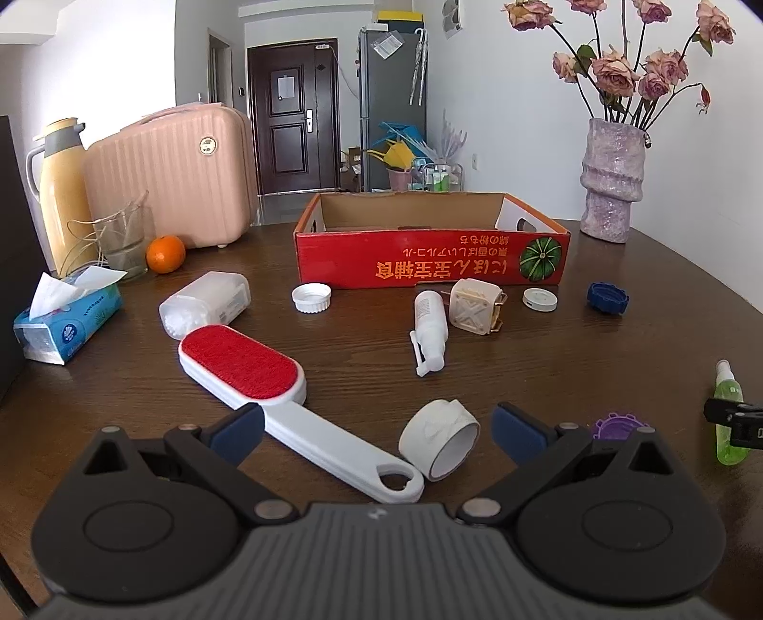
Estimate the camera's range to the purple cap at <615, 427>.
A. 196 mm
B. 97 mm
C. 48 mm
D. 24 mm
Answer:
A.
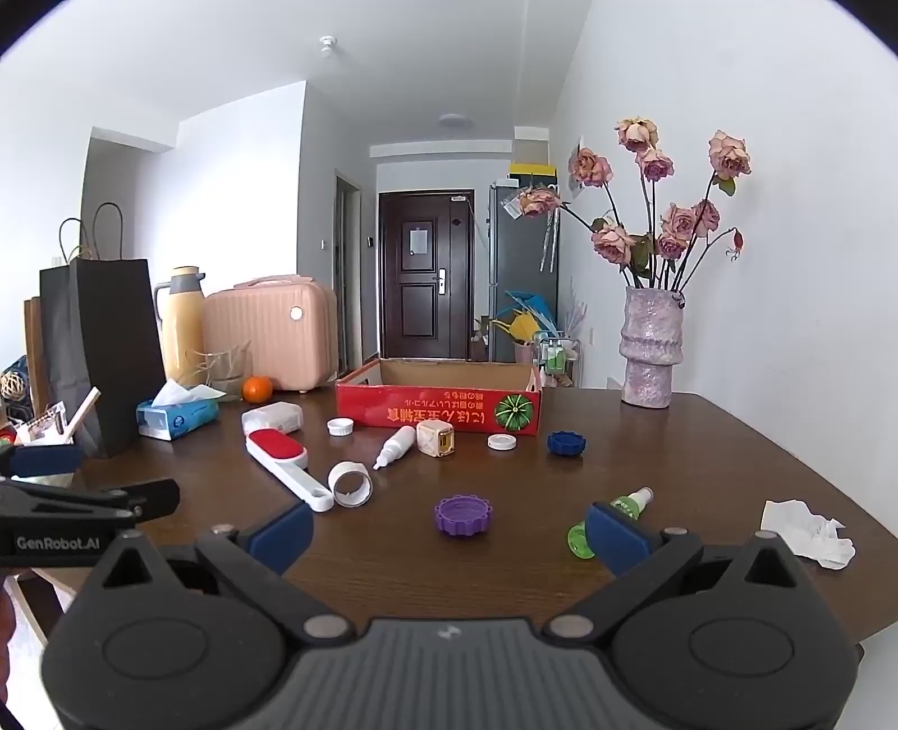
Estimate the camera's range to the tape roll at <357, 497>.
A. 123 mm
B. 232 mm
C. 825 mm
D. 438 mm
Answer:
D.
